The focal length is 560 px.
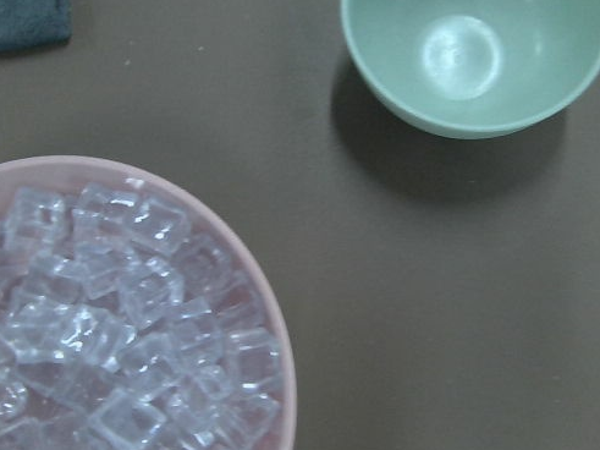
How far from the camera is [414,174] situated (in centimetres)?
32.6

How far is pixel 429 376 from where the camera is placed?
11.98 inches

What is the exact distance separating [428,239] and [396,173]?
43 mm

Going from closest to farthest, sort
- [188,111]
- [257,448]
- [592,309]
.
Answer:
[257,448] → [592,309] → [188,111]

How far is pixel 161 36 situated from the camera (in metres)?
0.36

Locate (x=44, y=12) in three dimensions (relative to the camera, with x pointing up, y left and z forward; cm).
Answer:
(13.0, 15.6, 35.7)

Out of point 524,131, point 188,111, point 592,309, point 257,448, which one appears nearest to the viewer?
point 257,448

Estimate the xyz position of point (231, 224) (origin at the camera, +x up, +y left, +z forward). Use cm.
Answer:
(0.0, 4.0, 33.1)

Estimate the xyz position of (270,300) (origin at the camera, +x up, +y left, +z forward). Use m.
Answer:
(-0.030, 0.012, 0.225)

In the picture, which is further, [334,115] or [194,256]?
[334,115]

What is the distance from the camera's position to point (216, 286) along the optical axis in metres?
0.26

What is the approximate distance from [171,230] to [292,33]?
0.16m

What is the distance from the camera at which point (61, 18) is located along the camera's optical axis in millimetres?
357

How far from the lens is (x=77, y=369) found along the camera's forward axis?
0.862 ft

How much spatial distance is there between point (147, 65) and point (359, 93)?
0.434ft

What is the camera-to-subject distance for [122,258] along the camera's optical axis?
26.3 cm

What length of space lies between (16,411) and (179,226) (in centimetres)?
11.6

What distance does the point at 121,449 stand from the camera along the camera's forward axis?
0.26 metres

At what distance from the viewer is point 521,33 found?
0.33m

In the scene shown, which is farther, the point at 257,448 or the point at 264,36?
the point at 264,36

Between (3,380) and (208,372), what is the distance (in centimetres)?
9.6

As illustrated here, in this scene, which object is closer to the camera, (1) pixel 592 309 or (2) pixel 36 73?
(1) pixel 592 309

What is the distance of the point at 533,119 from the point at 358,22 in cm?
10.3
